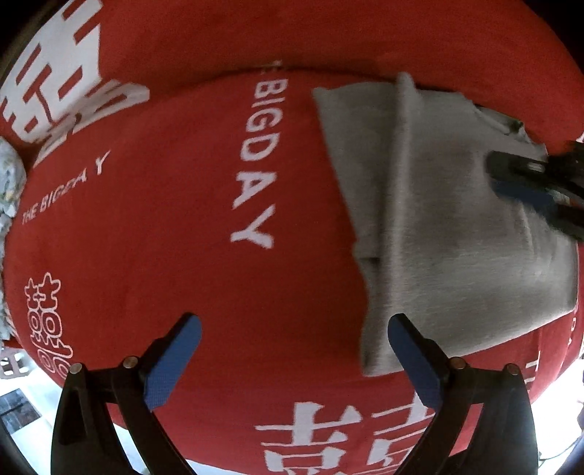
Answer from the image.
Input: Tell me how far into the scene the point at <235, 135> sits, measured from the camera. Give it in centimetres. Return JSON.
Output: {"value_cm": 20.0}
Input: Tell me the distance between the point at <384, 421> and the point at <377, 261>. Give it in centimetres. Return JSON.
Output: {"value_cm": 15.4}
Input: How long would a straight line from the point at <235, 135> to the point at <216, 342> be in centimetres? Return JSON.
Output: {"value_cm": 19.4}
Input: Can you estimate how far the point at <444, 322> is from the point at <465, 124> in centimetres? Return JSON.
Output: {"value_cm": 21.7}
Input: How do the point at <216, 342> and the point at <444, 322> compare, which is closer to the camera? Return JSON.
Output: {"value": "point at <444, 322>"}
Input: Tell which is farther away: the point at <384, 421> or the point at <219, 64>. Return JSON.
Output: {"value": "point at <219, 64>"}
Input: I want to know how far the point at <465, 124> is from the camera. Give it in centimetres. Return JSON.
Output: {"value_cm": 17.2}
Input: What's the depth to the point at <377, 261> in centimetres? Return JSON.
Output: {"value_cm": 16.2}
